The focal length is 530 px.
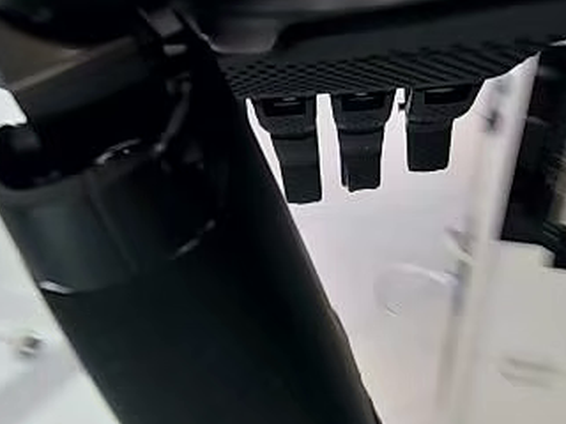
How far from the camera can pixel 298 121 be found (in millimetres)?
142

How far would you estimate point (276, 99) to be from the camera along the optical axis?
0.432 feet

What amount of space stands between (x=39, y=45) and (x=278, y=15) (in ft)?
0.079

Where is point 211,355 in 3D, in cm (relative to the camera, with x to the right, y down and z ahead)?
(-0.9, 1.7, 6.3)

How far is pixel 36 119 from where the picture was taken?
57mm

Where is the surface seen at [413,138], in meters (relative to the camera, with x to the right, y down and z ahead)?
(0.040, -0.022, 0.165)

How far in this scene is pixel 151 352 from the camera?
62mm

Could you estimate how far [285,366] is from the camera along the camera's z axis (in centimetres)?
6.6

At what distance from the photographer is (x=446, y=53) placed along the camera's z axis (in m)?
0.069

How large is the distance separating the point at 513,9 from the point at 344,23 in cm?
1.8

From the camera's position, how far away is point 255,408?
0.218ft

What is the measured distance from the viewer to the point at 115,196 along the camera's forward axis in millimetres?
55

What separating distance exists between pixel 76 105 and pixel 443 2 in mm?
39

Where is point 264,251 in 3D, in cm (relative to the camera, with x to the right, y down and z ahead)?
(-0.2, 0.5, 6.4)

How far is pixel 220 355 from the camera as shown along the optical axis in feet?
0.207
